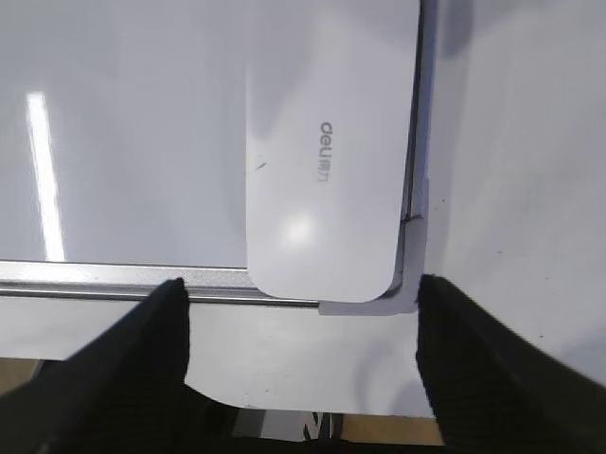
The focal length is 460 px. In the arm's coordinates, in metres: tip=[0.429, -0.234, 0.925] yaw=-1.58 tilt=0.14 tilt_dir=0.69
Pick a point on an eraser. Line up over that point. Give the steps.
Eraser: pixel (327, 161)
Going straight down, the gripper lands at: (312, 221)
Offset right in the picture ≈ 0.006 m
Offset up in the picture ≈ 0.024 m
Picture right, in the arm's axes = (cos(yaw), sin(yaw)) = (cos(-1.58), sin(-1.58)) = (-0.009, -1.000)
Picture up, in the arm's axes = (-sin(yaw), cos(yaw)) = (1.000, -0.009)
Move = offset right × picture right + offset up × picture up = 0.006 × (-0.009, -1.000) + 0.024 × (1.000, -0.009) = (0.024, -0.006) m
Target = tip + move = (0.429, -0.234) + (0.024, -0.006) = (0.453, -0.240) m
Length of the move = √(0.024² + (-0.006)²) = 0.025 m
Lined up before the move (within 0.02 m)? 0.025 ≥ 0.02, so no
